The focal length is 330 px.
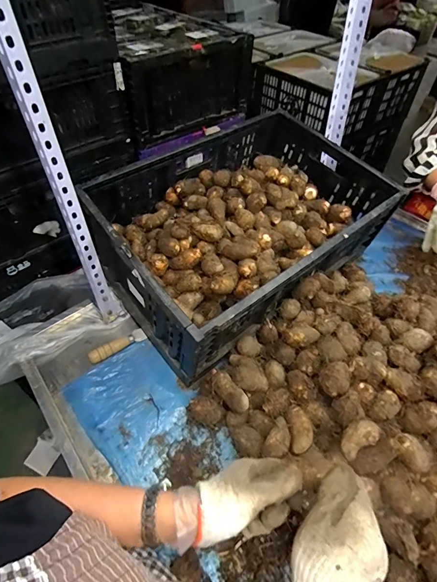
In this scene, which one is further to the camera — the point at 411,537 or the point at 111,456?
the point at 111,456

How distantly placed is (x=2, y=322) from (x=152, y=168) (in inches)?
24.69

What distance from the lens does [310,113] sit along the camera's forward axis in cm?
152.0

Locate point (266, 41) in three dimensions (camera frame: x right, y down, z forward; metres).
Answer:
(0.260, -1.361, 1.756)

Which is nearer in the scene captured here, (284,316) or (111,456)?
(111,456)

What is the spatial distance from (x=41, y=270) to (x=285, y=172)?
745mm

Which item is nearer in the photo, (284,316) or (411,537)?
(411,537)

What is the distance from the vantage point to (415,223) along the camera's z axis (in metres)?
1.020

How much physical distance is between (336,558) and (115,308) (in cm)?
59.5

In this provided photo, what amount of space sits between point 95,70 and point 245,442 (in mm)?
835

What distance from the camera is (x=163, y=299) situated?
0.521 meters

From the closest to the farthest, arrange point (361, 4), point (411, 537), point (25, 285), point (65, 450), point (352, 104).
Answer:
1. point (411, 537)
2. point (65, 450)
3. point (361, 4)
4. point (25, 285)
5. point (352, 104)

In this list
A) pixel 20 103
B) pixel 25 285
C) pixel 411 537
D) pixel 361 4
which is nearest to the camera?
pixel 20 103

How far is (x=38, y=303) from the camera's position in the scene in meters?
1.013

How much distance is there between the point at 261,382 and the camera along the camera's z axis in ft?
2.035

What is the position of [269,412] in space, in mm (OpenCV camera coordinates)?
(87, 211, 609)

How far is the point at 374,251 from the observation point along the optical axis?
3.064 ft

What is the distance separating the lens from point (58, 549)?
26.9 cm

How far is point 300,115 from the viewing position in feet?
5.043

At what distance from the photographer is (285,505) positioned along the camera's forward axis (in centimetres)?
38.6

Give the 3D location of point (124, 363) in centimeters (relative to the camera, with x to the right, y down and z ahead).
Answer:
(-20.1, 15.1, 70.4)

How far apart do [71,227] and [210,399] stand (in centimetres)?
39.0

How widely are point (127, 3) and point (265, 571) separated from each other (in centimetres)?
163.6
